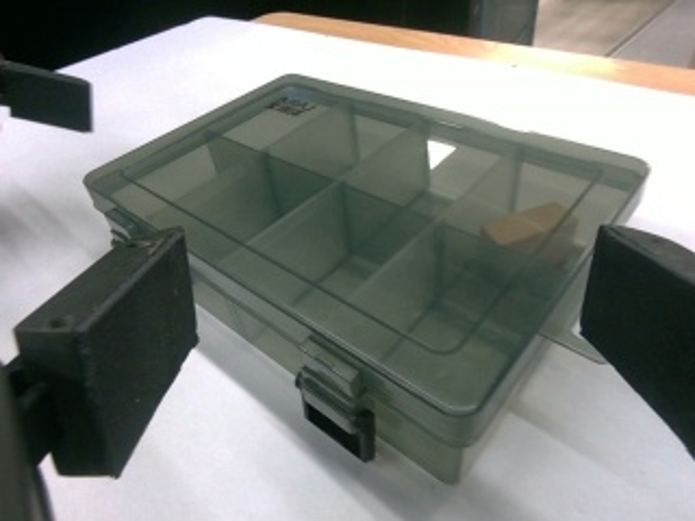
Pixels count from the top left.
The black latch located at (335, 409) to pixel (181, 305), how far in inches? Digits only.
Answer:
2.4
